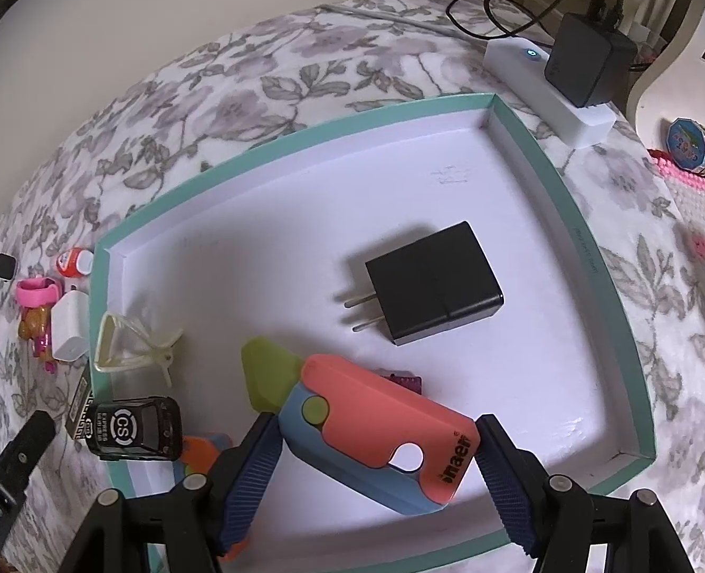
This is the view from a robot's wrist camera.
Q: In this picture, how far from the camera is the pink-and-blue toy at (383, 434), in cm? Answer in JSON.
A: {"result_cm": 10.1}
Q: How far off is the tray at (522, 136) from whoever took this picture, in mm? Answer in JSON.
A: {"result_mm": 162}
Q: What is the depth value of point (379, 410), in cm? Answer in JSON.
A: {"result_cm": 10.5}
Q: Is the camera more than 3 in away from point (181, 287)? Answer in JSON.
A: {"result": true}
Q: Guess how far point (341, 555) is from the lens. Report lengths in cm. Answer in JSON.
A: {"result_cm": 12.5}
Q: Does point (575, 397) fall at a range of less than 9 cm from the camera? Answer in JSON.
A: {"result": false}
